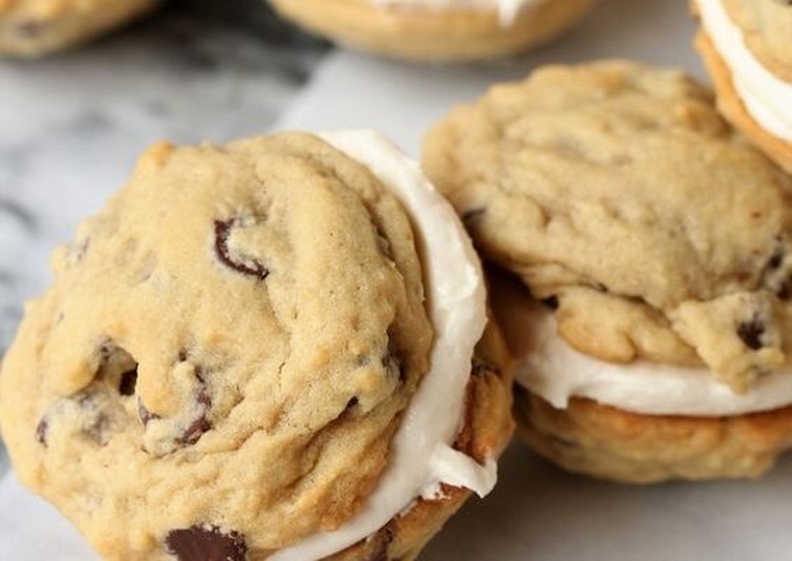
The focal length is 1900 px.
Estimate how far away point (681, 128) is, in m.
0.280
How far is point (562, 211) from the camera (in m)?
0.271
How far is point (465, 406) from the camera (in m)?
0.256
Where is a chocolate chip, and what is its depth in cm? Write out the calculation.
Location: (229, 258)
Endpoints: (215, 220), (261, 279)
Span in pixels = sqrt((261 - 215)**2 + (279 - 220)**2) = 75 px
Physical span ~ 1.0 cm
Distance = focal length * physical span / span in pixels = 1900 * 1.0 / 75 = 25.3 cm
